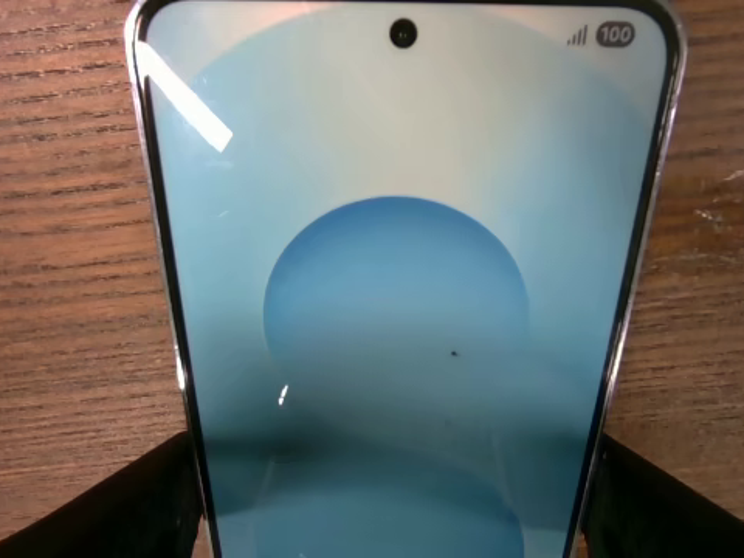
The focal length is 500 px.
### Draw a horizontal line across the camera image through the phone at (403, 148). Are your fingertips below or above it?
The fingertips appear below the phone at (403, 148) in the camera image.

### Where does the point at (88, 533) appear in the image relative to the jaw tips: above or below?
The point at (88, 533) appears below the jaw tips in the image.

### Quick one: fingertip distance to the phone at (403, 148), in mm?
Looks like 58mm.

